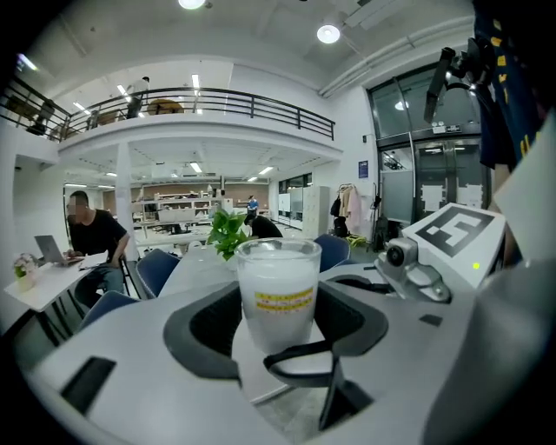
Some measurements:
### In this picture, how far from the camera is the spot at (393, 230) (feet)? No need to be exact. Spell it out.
nine feet

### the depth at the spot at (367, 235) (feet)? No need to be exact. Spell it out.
ten feet

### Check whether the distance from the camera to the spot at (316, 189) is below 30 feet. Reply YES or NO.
YES

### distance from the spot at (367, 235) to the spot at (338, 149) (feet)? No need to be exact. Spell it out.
eight feet

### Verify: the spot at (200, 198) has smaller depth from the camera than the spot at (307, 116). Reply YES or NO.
YES

